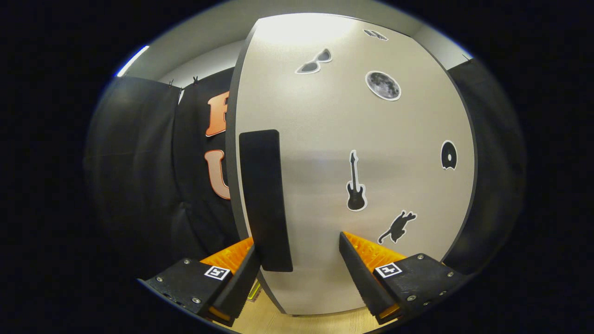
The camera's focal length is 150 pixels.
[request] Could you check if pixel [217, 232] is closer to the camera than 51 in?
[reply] yes
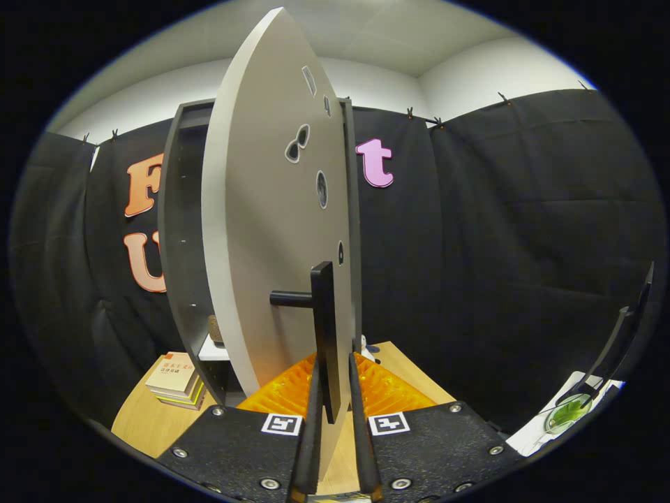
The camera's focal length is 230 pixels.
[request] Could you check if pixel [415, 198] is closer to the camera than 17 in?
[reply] no
